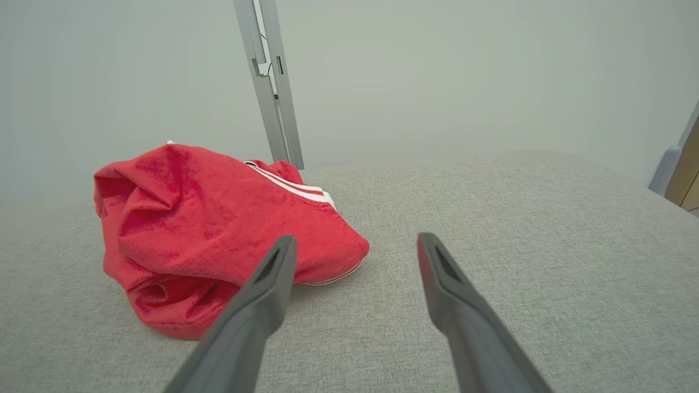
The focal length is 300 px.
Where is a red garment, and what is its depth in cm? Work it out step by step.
Position in the image: (197, 209)
Edges: (106, 272), (307, 186)
Apparent size = √((307 − 106)² + (272 − 186)²) = 219 px
Physical size ≈ 15.3 cm
Depth = focal length × physical size ÷ apparent size = 300 × 15.3 ÷ 219 = 21.0 cm
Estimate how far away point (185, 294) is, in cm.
20.8
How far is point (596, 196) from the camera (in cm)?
32.9
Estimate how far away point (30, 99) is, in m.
0.68
